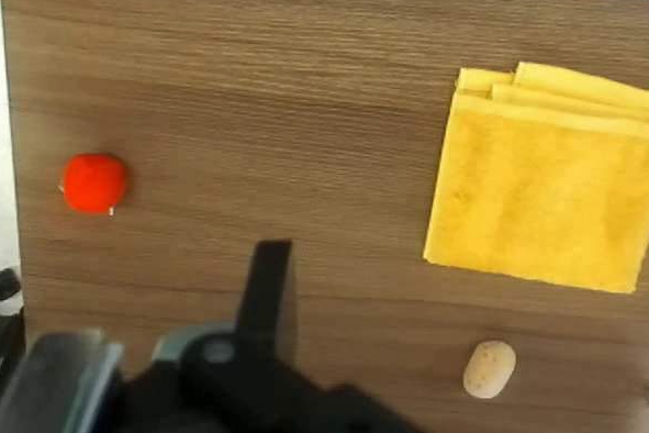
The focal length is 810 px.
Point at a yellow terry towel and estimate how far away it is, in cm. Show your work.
Position in the image: (562, 140)
Endpoints: (541, 281), (575, 73)
Size in pixels = √((575 - 541)² + (281 - 73)²) = 211 px
Physical size ≈ 18.5 cm
Distance = focal length × physical size / size in pixels = 810 × 18.5 / 211 = 71.0 cm
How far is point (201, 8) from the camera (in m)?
0.663
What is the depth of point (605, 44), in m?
0.642
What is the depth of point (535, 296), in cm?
72.3
